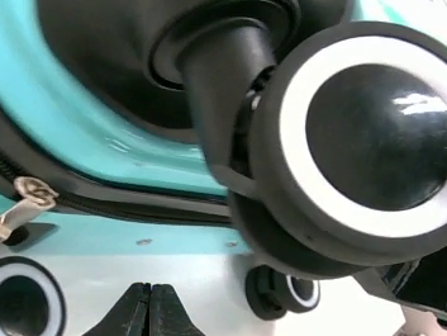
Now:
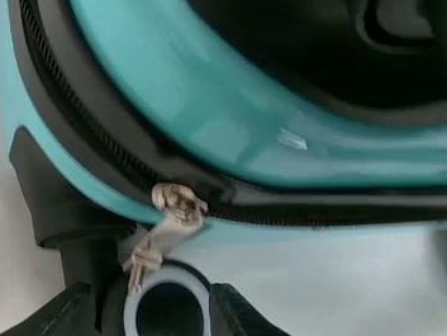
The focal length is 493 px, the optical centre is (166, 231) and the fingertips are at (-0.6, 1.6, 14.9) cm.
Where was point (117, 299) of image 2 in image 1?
out of view
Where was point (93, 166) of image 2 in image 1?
out of view
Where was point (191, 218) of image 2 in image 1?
[45, 201]
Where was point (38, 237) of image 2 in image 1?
out of view
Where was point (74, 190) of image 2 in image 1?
out of view
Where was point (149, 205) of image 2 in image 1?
[10, 196]
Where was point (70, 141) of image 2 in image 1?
out of view
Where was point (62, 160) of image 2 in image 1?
out of view
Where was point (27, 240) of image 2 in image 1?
out of view
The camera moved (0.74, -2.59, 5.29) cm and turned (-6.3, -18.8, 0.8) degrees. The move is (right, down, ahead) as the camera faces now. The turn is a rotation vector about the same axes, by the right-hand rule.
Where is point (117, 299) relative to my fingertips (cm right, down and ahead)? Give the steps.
Same point in image 1: out of view, so can't triangulate
Depth by eye ≈ 18.9 cm
Right of the camera = (x − centre x) × depth / focal length = (117 − 166) × 18.9 / 493 = -1.9 cm
Down from the camera = (y − centre y) × depth / focal length = (299 − 231) × 18.9 / 493 = 2.6 cm
Offset = (right, down, depth) − fingertips = (-1.9, 2.6, 18.9) − (-0.6, 1.6, 14.9) = (-1.3, 1.0, 4.0) cm
Between the fingers? no
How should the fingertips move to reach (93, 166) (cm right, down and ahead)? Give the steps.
Same point in image 1: out of view, so can't triangulate
Depth by eye ≈ 13.5 cm
Right of the camera = (x − centre x) × depth / focal length = (93 − 166) × 13.5 / 493 = -2.0 cm
Down from the camera = (y − centre y) × depth / focal length = (166 − 231) × 13.5 / 493 = -1.8 cm
Offset = (right, down, depth) − fingertips = (-2.0, -1.8, 13.5) − (-0.6, 1.6, 14.9) = (-1.4, -3.4, -1.4) cm
Between the fingers? no
